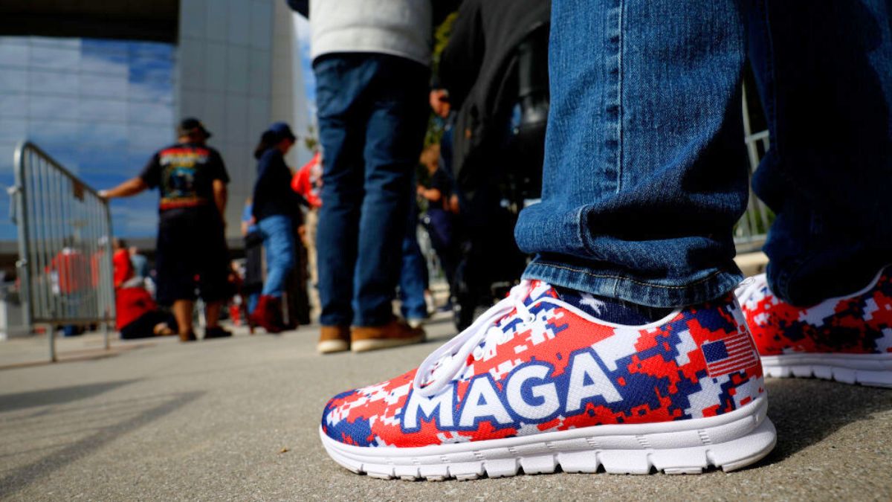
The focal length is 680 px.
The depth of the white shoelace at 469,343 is 52.1cm.
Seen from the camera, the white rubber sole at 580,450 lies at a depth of 47.8cm.
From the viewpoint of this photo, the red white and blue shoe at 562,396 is 47.6cm away.
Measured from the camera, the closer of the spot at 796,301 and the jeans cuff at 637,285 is the jeans cuff at 637,285.
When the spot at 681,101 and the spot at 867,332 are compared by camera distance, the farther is the spot at 867,332.
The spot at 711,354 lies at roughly 47.0cm from the camera.
